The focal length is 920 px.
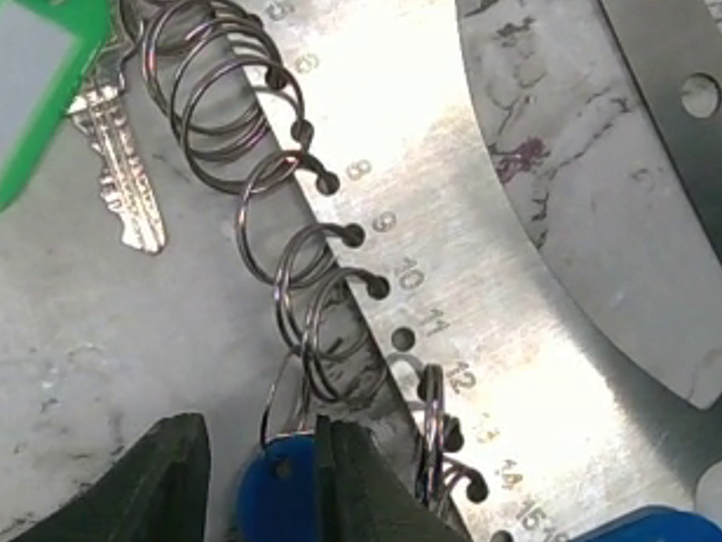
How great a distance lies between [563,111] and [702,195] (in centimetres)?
3.0

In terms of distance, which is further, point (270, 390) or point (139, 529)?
point (270, 390)

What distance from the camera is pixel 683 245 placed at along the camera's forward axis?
0.570 feet

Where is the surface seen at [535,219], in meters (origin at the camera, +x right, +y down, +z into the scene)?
(0.031, -0.009, 0.170)

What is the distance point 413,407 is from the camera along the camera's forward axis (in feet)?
0.54

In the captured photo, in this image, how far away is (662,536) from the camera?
0.542 ft

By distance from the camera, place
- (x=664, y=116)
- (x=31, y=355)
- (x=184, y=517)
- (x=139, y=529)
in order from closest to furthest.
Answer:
(x=139, y=529) < (x=184, y=517) < (x=31, y=355) < (x=664, y=116)

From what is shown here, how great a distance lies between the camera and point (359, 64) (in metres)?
0.17

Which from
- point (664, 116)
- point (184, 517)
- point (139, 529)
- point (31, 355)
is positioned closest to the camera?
point (139, 529)

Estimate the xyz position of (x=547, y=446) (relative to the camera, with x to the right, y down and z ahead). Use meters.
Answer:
(0.034, 0.032, 0.167)

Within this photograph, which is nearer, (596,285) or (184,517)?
(184,517)

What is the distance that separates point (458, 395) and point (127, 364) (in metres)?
0.06

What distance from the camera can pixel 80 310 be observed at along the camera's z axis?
0.510 ft

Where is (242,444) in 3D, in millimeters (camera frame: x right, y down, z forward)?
(-21, 30, 159)

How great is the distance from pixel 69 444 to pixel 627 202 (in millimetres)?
109

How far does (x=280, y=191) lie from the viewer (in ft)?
0.54

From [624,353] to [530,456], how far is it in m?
0.03

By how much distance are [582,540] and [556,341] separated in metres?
0.04

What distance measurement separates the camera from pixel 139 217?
0.519 ft

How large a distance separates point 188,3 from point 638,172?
0.283 ft

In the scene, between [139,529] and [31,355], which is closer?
[139,529]

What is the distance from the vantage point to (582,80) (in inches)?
6.80

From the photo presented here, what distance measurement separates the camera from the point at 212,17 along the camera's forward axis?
0.16 metres
